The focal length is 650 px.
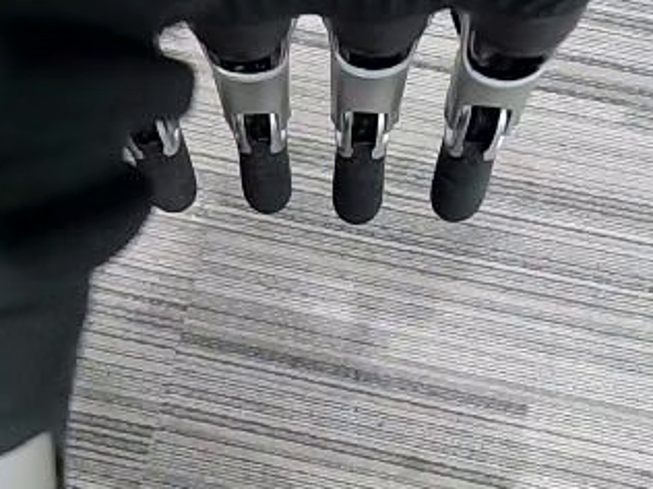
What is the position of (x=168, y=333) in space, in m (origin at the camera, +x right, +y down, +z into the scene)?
(-0.152, 0.085, 0.615)

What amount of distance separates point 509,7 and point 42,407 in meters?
0.075

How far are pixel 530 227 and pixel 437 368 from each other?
0.546 ft

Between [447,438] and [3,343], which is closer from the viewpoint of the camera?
[3,343]

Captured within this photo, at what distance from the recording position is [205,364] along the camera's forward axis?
604mm

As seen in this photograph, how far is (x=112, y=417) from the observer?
58.8 centimetres

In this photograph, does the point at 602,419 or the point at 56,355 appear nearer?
the point at 56,355

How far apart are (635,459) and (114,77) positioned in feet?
2.045

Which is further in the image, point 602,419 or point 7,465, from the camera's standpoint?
point 602,419

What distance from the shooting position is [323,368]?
1.970 ft

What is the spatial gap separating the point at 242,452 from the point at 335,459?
8.6 cm

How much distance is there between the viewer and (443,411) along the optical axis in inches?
23.05

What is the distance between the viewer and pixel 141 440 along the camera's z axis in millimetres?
580

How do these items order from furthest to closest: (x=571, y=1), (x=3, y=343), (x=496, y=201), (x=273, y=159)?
1. (x=496, y=201)
2. (x=273, y=159)
3. (x=571, y=1)
4. (x=3, y=343)

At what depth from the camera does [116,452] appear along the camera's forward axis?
0.576 metres

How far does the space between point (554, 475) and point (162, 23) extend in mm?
590

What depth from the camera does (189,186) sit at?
0.589ft

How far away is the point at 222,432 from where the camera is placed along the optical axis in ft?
1.905

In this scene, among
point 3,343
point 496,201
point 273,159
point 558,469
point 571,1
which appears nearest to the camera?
point 3,343

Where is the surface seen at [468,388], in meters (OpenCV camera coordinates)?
(0.132, 0.134, 0.593)

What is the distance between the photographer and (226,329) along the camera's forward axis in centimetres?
61.6

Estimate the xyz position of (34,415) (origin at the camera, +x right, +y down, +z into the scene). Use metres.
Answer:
(-0.034, 0.020, 0.073)

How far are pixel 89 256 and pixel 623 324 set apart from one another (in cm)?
62.6
